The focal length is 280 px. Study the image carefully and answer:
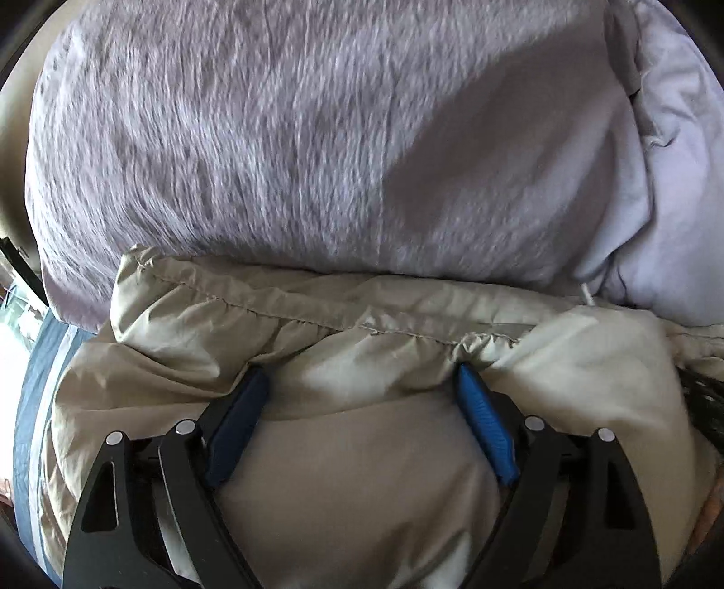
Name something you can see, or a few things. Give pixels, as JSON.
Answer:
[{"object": "white cord", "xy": [588, 295]}, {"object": "beige garment", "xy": [362, 476]}]

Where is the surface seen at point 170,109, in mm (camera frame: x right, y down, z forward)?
(-97, -94, 94)

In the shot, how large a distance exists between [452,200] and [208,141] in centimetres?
12.8

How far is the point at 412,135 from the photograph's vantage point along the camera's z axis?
4.31 inches

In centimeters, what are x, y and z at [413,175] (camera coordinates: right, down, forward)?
(2.5, -5.6, 12.3)

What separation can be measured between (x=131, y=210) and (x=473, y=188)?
8.15 inches

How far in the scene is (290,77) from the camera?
9.2cm

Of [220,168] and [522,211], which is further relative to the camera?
[522,211]

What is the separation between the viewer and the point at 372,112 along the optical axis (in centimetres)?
10.2

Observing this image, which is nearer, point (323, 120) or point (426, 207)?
point (323, 120)

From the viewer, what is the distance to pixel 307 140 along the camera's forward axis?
0.108 m

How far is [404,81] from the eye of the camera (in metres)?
0.094

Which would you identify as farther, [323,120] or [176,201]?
[176,201]

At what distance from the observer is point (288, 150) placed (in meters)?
0.111

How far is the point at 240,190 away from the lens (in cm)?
12.3

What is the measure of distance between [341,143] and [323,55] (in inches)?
1.71

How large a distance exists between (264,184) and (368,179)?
4.9 centimetres

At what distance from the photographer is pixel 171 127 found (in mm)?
100
